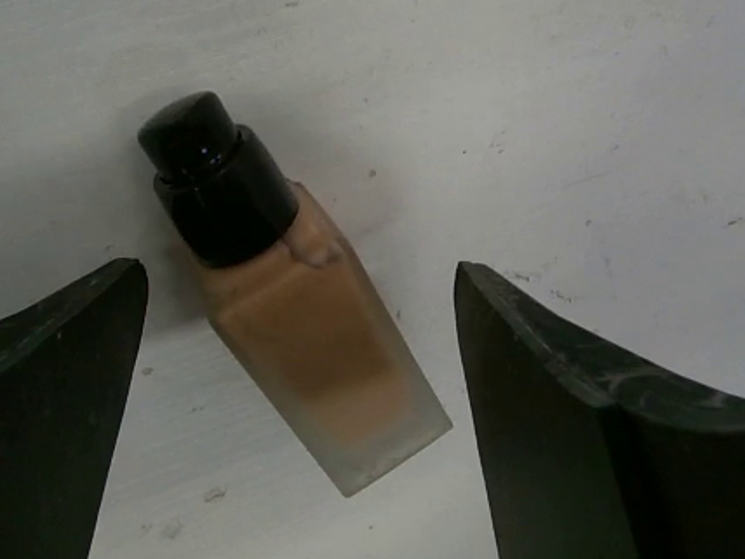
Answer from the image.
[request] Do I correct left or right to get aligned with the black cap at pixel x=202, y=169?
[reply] left
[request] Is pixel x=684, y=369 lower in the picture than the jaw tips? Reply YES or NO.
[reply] YES
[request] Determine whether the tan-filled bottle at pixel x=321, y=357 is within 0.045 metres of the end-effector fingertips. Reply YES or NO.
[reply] YES
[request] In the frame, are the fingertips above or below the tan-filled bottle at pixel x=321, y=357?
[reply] above
